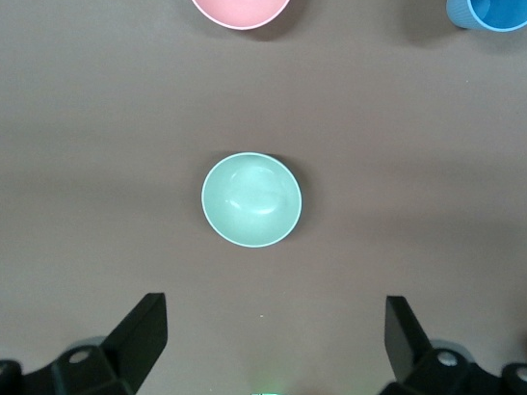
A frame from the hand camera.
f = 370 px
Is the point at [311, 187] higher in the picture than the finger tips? Yes.
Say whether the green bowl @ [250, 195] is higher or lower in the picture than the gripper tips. Higher.
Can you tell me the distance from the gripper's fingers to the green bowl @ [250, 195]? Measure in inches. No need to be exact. 16 inches.
